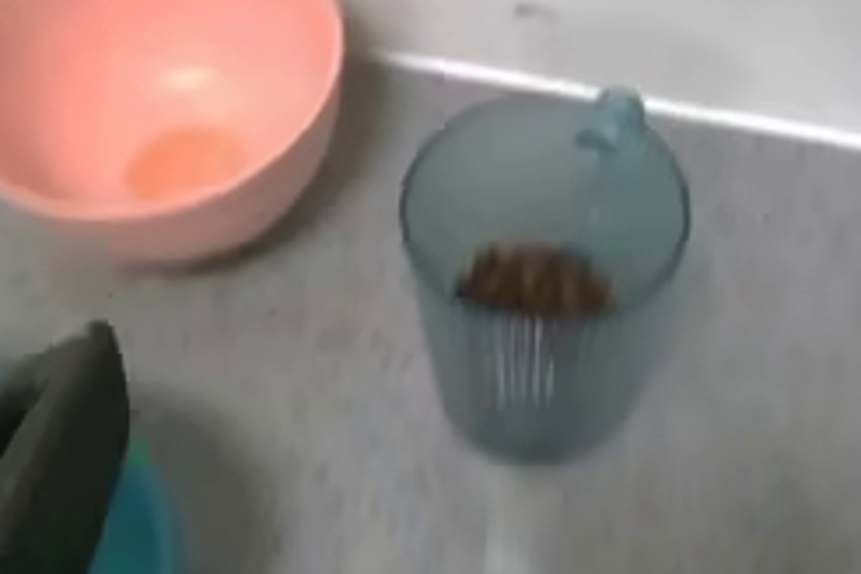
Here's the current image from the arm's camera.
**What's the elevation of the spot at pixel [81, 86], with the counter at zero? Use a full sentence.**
Relative to the counter, the height of the spot at pixel [81, 86] is 3.1 cm.

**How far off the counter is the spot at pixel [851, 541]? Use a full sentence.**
The spot at pixel [851, 541] is 0.0 cm above the counter.

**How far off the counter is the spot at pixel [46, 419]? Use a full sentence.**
Relative to the counter, the height of the spot at pixel [46, 419] is 28.2 cm.

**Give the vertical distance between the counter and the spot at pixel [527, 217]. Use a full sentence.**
Measured up from the counter, the spot at pixel [527, 217] is at 6.3 cm.

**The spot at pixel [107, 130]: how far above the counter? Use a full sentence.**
Measured up from the counter, the spot at pixel [107, 130] is at 1.5 cm.

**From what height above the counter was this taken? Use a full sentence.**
The lens's height over the counter is 37.1 cm.

